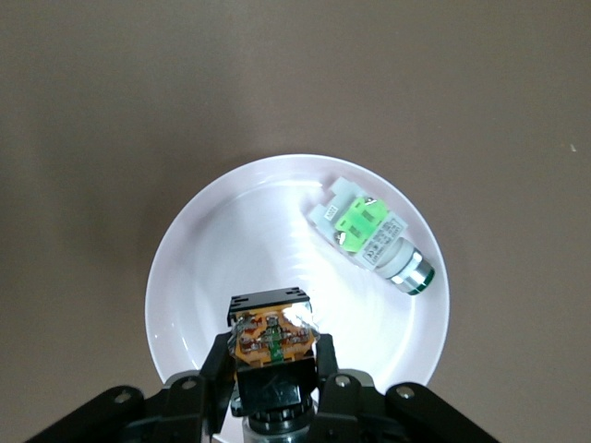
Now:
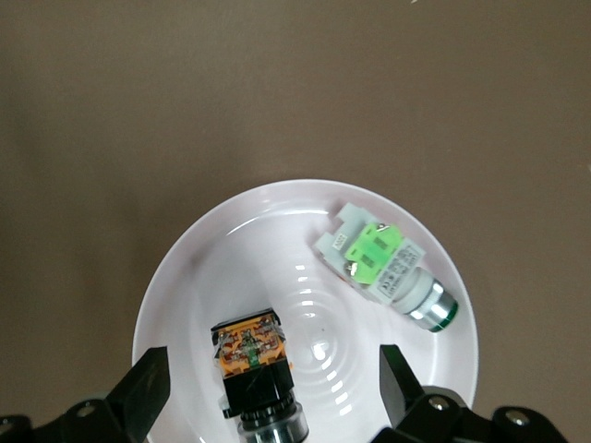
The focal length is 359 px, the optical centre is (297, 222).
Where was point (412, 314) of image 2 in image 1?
[393, 279]
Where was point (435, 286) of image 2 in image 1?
[415, 255]
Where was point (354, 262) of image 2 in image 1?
[342, 232]
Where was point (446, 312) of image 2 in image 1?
[423, 278]
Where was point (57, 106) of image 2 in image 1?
[62, 75]
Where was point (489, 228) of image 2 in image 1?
[470, 202]
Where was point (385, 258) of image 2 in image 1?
[371, 230]
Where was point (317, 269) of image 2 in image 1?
[309, 236]
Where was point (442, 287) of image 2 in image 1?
[421, 256]
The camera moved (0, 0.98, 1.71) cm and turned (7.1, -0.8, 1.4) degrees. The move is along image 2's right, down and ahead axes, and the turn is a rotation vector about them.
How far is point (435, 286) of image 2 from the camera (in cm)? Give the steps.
Match in image 1: (415, 255)
Lens distortion: small
Without the rotation = (415, 255) rotated by (-7.1, 0.8, -1.4) degrees = (424, 298)
Shift in y = 298 − 286 = 12 px
Pixels from centre = 298 − 222 = 76 px
Depth = (focal length × move down − pixels from centre × move ahead) ÷ shift = (359 × 0.98 − 76 × 1.71) ÷ 12 = (351.82 − 129.96) ÷ 12 = 221.86 ÷ 12 = 18.5 cm
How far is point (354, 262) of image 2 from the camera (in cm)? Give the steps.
Match in image 1: (342, 232)
Lens distortion: small
Without the rotation = (342, 232) rotated by (-7.1, 0.8, -1.4) degrees = (348, 276)
Shift in y = 276 − 262 = 14 px
Pixels from centre = 276 − 222 = 54 px
Depth = (focal length × move down − pixels from centre × move ahead) ÷ shift = (359 × 0.98 − 54 × 1.71) ÷ 14 = (351.82 − 92.34) ÷ 14 = 259.48 ÷ 14 = 18.5 cm
